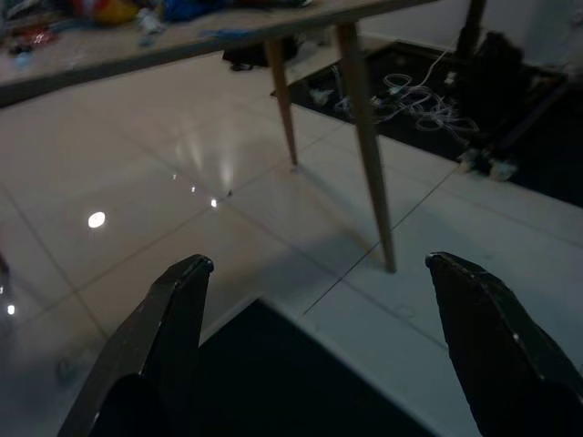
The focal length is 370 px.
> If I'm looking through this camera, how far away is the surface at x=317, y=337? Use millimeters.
Approx. 882mm
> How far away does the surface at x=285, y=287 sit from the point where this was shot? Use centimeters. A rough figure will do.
Approx. 99cm
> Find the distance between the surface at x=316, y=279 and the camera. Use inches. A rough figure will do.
Approx. 40in
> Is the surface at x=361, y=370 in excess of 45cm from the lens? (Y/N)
Y
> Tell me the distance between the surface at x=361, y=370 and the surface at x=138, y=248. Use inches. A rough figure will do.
Approx. 29in
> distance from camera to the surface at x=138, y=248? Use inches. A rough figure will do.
Approx. 44in
